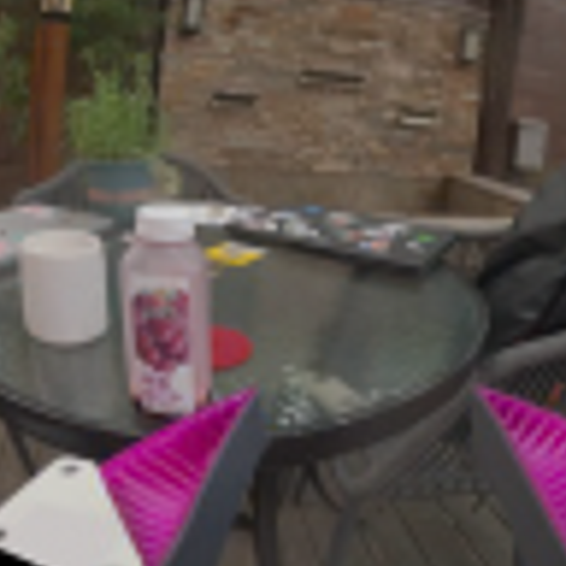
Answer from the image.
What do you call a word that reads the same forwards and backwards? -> A palindrome
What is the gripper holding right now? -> The gripper isn't holding anything.
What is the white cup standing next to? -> It is next to a bottle with a white cap.
depth from camera for the white cup at pixel x=67, y=285 -> The white cup at pixel x=67, y=285 is at a depth of 0.45 metres.
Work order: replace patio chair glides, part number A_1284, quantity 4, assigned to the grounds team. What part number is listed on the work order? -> A_1284
Need the camera-distance difference: the spot at x=468, y=97 minus the spot at x=374, y=563. -> Compared with the spot at x=374, y=563, the spot at x=468, y=97 is farther from the lens by 2.54 metres.
How do the bottle at pixel x=168, y=309 and the spot at x=480, y=114 compare, which is closer to the camera? -> Of the bottle at pixel x=168, y=309 and the spot at x=480, y=114, the shallower in depth is the bottle at pixel x=168, y=309.
Please determine whether the spot at x=557, y=38 is closer to the camera than the spot at x=44, y=162. -> No
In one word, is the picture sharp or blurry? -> Blurry
